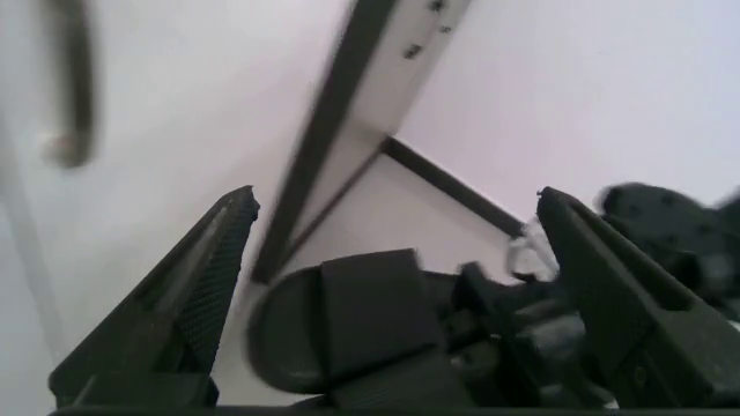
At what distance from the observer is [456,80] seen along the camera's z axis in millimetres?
1164

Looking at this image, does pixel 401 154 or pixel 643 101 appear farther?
pixel 401 154

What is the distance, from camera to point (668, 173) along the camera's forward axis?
1052 millimetres

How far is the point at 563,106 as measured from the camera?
1.085m

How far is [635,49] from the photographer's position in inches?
37.29

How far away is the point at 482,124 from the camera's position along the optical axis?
3.961 feet

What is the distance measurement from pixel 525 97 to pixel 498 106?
0.080 meters

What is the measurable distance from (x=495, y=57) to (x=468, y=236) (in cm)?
58.2

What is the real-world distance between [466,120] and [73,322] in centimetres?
117.9

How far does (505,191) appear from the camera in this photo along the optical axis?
129.5 cm

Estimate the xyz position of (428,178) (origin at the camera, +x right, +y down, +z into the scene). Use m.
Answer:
(0.231, -0.119, 1.394)

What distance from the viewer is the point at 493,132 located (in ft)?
3.959

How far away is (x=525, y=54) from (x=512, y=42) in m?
0.051

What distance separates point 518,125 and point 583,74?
219mm

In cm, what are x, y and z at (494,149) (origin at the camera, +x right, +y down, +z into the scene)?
(42.4, -20.1, 123.6)

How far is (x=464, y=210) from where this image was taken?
139.7 cm

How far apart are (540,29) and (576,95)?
0.211 meters

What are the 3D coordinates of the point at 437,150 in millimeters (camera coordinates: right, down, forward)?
(252, -210, 1320)

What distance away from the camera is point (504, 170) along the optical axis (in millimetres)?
1259

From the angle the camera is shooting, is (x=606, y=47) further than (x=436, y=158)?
No
